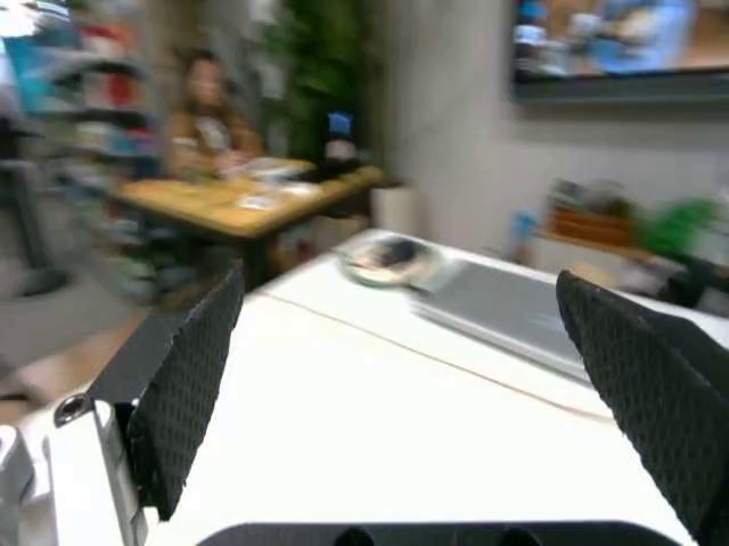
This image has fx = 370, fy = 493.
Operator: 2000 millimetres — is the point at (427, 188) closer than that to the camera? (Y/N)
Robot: N.
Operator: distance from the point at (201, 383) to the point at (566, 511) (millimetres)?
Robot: Roughly 392 millimetres.
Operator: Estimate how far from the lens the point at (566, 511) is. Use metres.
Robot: Roughly 0.359 metres.
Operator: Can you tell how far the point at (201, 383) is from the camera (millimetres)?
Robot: Roughly 93 millimetres.
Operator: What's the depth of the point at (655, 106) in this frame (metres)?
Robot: Roughly 1.872 metres.
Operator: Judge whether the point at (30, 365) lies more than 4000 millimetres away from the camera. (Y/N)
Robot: N.
